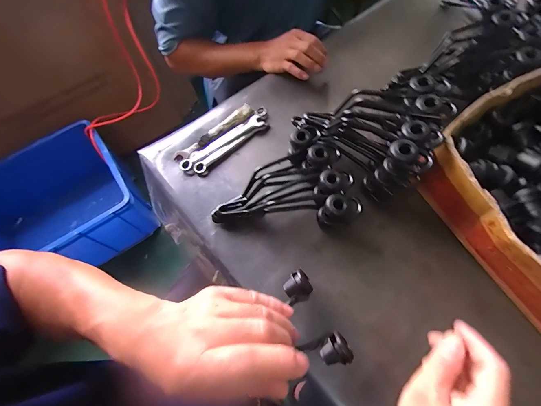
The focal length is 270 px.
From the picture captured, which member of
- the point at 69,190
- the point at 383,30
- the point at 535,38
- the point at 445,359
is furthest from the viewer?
the point at 69,190

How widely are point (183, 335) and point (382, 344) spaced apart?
26.3 centimetres

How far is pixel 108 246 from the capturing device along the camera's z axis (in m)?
1.063

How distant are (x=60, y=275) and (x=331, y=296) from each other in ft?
1.024

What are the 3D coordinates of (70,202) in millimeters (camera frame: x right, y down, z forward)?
(-916, -2, 1248)

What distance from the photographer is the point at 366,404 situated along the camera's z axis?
0.310 meters

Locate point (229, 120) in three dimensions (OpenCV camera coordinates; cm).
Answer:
(-7.3, -14.8, 48.8)

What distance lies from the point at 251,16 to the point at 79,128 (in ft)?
2.875

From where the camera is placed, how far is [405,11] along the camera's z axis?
601 mm

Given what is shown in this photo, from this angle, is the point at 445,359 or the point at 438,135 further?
the point at 438,135

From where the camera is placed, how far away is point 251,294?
228 mm

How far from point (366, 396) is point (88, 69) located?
1359 mm

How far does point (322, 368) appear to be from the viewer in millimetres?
332

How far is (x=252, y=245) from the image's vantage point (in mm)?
403

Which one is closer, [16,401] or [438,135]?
[16,401]

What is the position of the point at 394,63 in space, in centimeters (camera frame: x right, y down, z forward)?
(26.3, -29.4, 56.6)

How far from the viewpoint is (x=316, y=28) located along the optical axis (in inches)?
31.51

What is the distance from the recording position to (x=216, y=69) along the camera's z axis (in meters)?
0.603

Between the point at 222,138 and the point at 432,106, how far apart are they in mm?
324

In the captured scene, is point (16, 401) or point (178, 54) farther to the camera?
point (178, 54)

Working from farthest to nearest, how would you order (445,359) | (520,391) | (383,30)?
(383,30) → (520,391) → (445,359)

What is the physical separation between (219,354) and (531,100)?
498 mm

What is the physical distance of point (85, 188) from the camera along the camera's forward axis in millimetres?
1253
